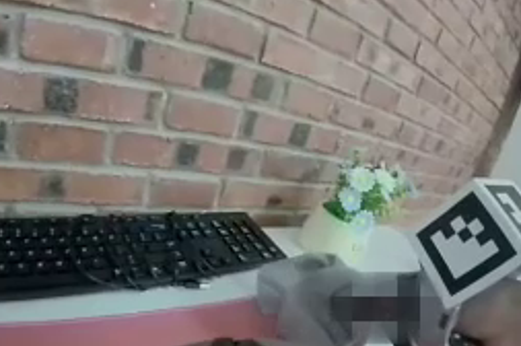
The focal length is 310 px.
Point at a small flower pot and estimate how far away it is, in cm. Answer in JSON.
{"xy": [326, 231], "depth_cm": 47.7}
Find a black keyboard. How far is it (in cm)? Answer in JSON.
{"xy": [23, 258], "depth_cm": 27.7}
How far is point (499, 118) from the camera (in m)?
0.959
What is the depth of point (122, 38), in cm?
32.7
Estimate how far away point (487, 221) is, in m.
0.165
